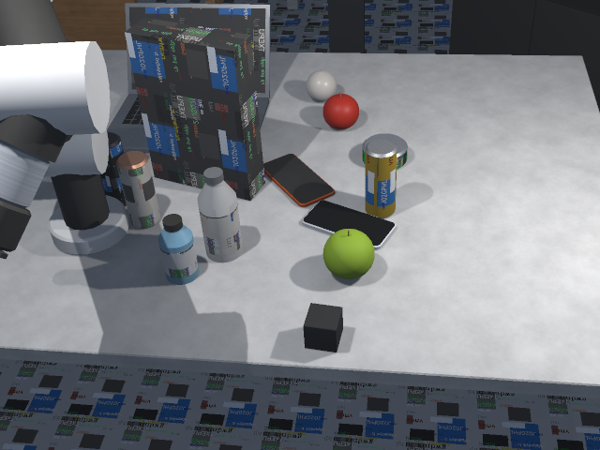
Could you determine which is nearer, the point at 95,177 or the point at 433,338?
the point at 433,338

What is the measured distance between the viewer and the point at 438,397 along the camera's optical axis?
1.953 m

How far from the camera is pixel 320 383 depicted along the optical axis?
200.6 centimetres

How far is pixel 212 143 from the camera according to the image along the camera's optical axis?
139.3cm

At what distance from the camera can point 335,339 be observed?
1.131 metres

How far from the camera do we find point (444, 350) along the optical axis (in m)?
1.142

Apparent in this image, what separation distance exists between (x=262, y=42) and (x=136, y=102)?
0.983 ft

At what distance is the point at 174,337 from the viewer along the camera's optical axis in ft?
3.898

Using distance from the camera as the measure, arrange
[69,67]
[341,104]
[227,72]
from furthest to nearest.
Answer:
[341,104]
[227,72]
[69,67]

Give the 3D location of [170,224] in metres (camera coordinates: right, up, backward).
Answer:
(-0.199, 0.001, -1.218)

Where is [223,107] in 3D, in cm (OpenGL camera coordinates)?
(-12.8, 19.7, -133.1)

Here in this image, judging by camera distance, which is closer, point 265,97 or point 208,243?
point 208,243

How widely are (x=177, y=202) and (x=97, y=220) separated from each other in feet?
0.536

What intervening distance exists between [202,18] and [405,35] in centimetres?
196.2

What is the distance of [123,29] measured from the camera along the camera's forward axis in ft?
10.337

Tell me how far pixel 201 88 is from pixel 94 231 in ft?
0.983

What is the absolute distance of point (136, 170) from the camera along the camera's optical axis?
131.2 centimetres

